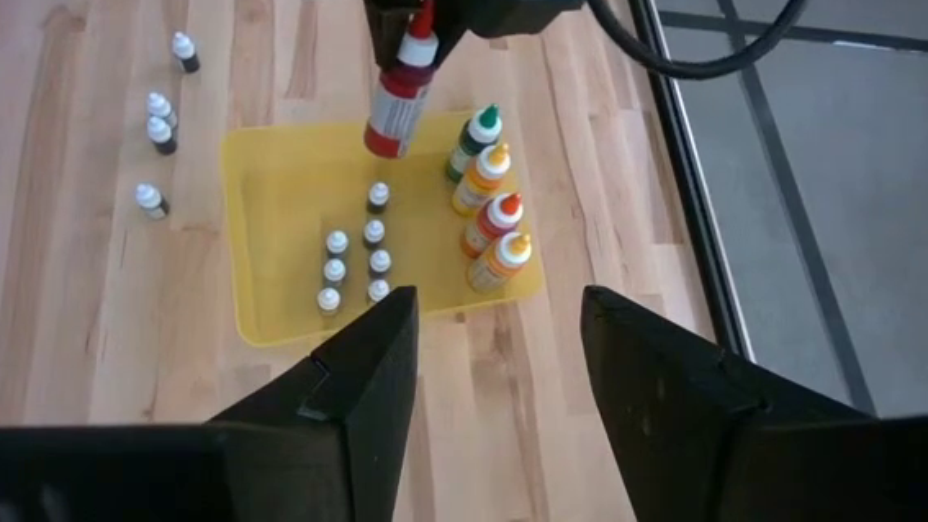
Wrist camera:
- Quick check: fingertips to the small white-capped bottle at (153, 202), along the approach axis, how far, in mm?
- 331 mm
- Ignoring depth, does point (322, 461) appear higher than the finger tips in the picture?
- no
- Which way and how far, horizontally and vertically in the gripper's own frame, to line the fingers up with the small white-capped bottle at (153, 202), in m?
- left: 0.271 m and down: 0.084 m
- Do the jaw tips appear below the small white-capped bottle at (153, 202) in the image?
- yes
